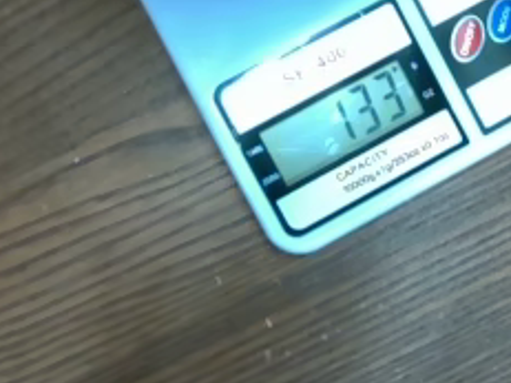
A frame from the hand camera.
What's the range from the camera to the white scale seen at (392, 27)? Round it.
24 cm

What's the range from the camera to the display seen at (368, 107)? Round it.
24 cm

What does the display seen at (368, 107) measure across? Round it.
2 cm

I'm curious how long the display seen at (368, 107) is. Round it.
5 cm

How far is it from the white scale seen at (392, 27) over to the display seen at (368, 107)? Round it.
3 cm

